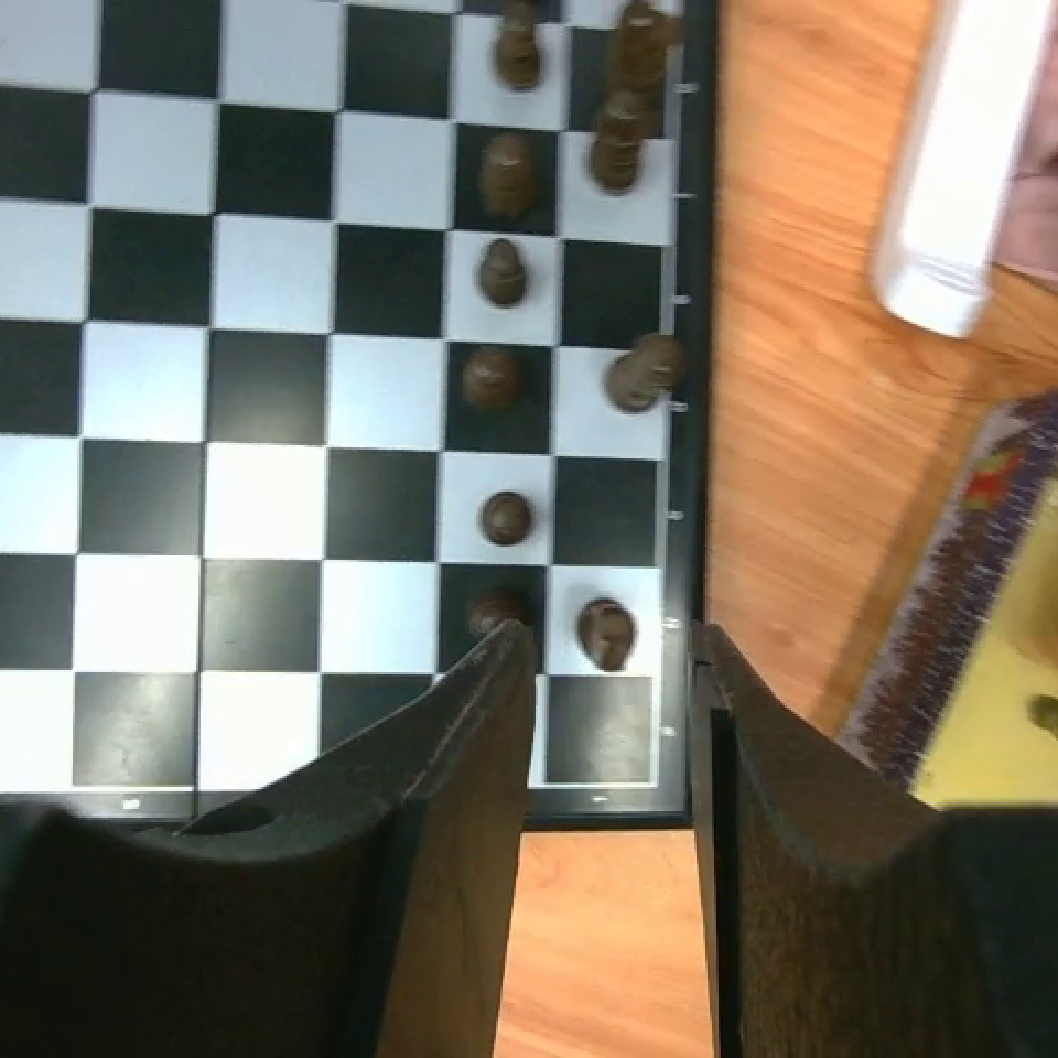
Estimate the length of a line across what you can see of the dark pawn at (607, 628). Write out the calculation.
True span ≈ 1.8 cm
Edge pixels: (607, 600), (607, 671)
Apparent span = 671 - 600 = 71 px
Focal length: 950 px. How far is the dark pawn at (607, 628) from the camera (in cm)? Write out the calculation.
Distance = focal length × true span / apparent span = 950 × 1.8 / 71 = 24.1 cm
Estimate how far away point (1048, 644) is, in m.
0.310
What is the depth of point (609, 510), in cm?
27.5
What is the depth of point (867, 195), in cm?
30.6
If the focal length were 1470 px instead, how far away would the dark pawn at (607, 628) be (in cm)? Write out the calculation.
Distance = focal length × true span / apparent span = 1470 × 1.8 / 71 = 37.3 cm
